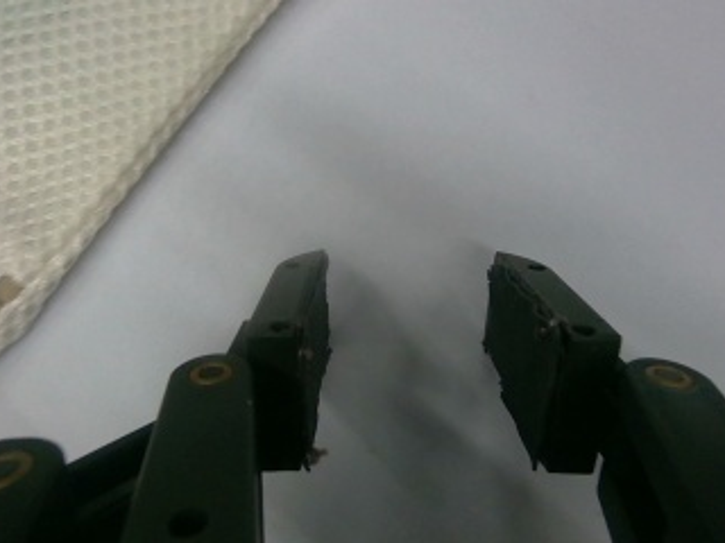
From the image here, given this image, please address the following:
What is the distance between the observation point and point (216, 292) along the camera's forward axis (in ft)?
0.384

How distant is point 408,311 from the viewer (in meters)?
0.118

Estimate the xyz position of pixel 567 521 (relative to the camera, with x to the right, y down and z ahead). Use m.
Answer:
(0.045, 0.055, 0.107)

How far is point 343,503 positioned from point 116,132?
104 millimetres

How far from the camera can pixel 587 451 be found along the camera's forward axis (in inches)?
2.90

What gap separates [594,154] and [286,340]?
105mm

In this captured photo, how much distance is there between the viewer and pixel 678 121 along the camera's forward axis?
0.453 feet

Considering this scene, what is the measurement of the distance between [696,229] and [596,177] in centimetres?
2.9

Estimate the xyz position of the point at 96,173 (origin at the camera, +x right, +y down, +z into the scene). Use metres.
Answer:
(-0.065, -0.024, 0.119)

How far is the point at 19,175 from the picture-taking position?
0.116 metres

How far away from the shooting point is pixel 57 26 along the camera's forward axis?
128 millimetres

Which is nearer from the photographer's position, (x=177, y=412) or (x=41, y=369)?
(x=177, y=412)

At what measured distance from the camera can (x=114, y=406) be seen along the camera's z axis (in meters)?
0.109

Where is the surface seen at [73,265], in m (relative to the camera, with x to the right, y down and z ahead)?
(-0.069, -0.001, 0.117)

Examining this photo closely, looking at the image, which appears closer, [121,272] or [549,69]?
[121,272]

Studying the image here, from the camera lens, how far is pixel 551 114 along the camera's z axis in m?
0.136

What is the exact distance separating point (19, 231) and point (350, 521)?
100 millimetres

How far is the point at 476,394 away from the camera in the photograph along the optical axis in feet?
0.373

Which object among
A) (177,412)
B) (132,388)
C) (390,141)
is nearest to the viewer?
(177,412)

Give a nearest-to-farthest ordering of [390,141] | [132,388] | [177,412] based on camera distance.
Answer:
1. [177,412]
2. [132,388]
3. [390,141]

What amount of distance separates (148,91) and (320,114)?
0.044 m

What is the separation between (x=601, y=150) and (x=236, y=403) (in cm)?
11.9

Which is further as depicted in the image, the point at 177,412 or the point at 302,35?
the point at 302,35
